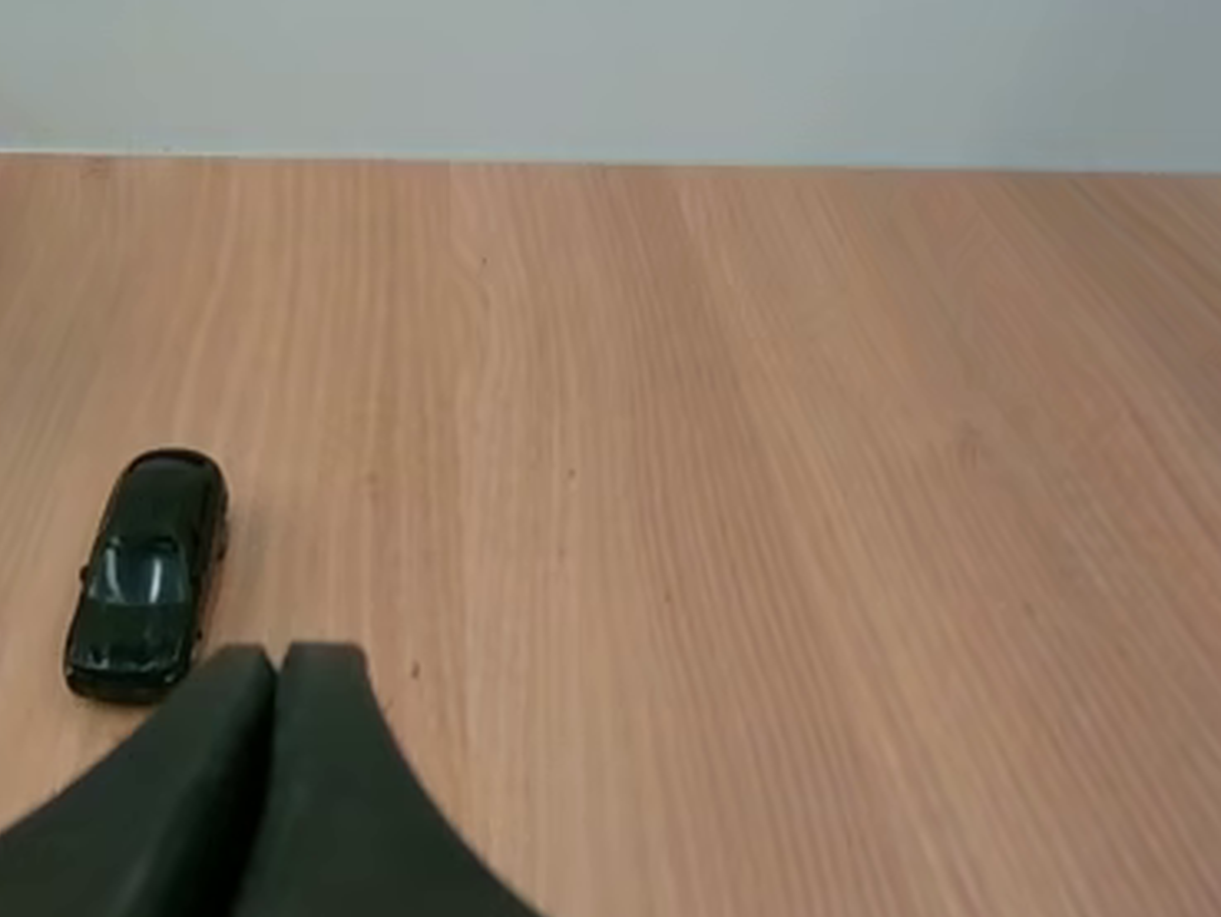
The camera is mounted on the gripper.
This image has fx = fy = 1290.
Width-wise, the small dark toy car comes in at 28 mm.
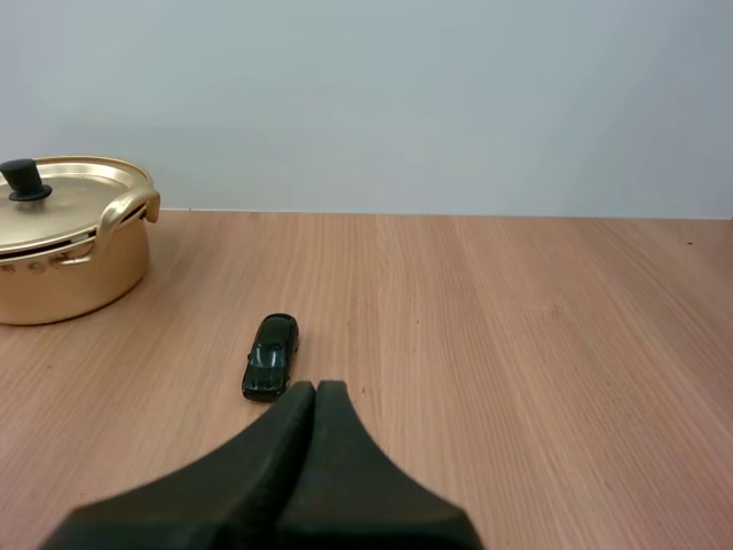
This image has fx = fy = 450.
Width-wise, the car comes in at 28 mm.
